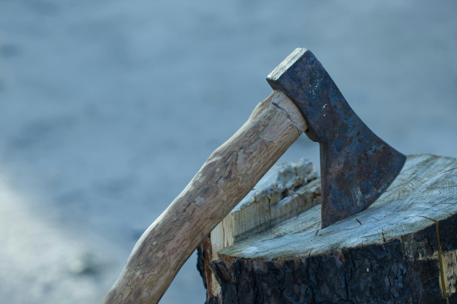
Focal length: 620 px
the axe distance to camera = 55.4 cm.
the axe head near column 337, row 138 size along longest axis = 16.5 cm.
